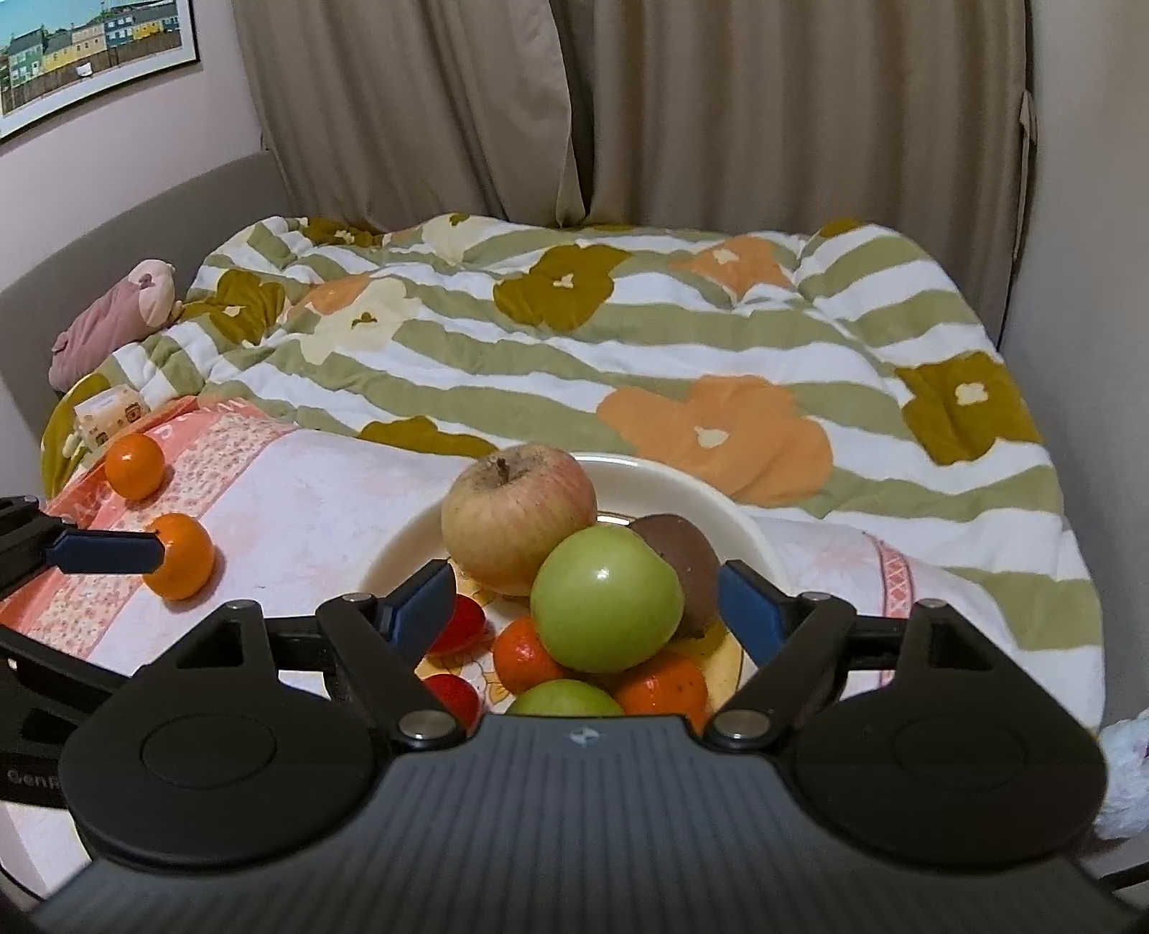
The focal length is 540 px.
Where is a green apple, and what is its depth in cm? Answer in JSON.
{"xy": [604, 595], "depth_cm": 17.9}
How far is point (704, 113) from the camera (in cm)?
103.0
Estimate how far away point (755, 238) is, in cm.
105.5
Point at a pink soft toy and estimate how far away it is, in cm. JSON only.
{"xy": [137, 306], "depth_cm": 86.7}
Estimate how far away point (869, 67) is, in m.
0.814
